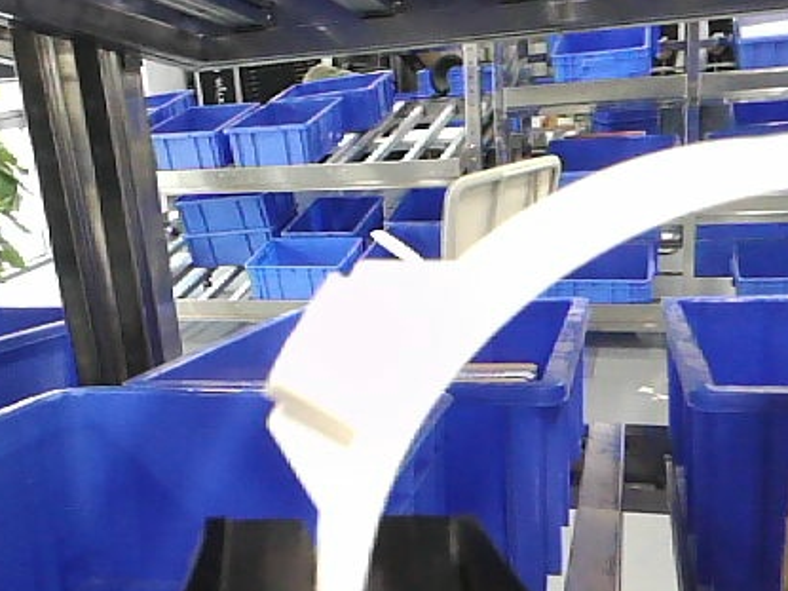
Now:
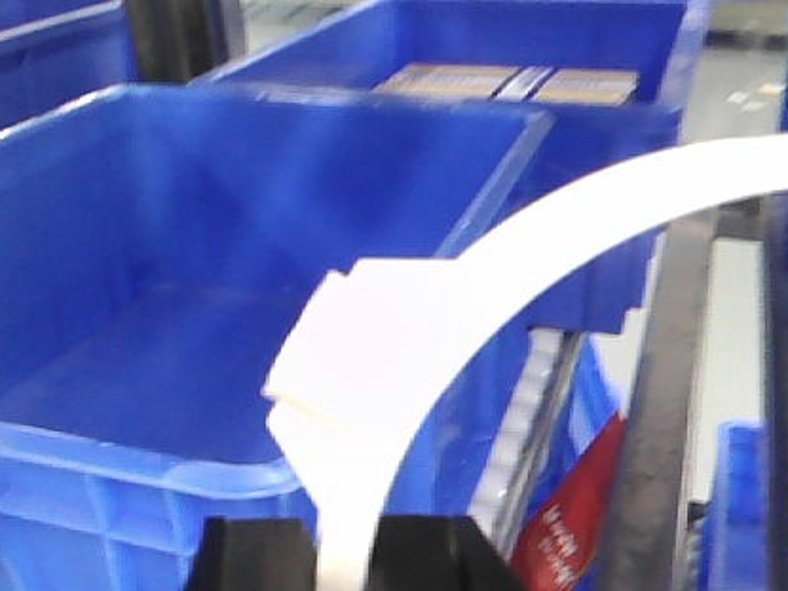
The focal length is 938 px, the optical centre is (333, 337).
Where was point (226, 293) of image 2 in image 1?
[158, 584]
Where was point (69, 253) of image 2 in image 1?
[0, 549]
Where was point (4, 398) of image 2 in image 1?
out of view
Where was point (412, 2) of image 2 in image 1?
hidden
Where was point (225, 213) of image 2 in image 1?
[156, 503]
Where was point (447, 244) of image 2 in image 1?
hidden
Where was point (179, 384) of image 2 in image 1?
out of view
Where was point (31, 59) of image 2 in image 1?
out of view
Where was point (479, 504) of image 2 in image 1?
out of view
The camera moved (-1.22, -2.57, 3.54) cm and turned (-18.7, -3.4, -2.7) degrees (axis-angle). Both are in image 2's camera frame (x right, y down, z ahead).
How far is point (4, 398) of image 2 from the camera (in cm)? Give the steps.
Same point in image 1: out of view, so can't triangulate
Depth ~ 59.8 cm
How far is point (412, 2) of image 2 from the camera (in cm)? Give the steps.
Same point in image 1: hidden, so can't triangulate
Depth ~ 103.6 cm
